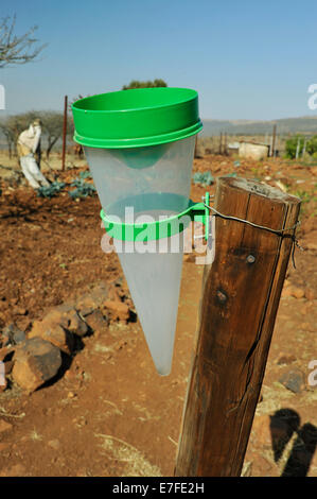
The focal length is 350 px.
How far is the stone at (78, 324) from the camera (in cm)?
341.6
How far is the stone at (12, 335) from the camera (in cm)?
336.9
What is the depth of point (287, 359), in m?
3.211
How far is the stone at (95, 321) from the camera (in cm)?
359.0
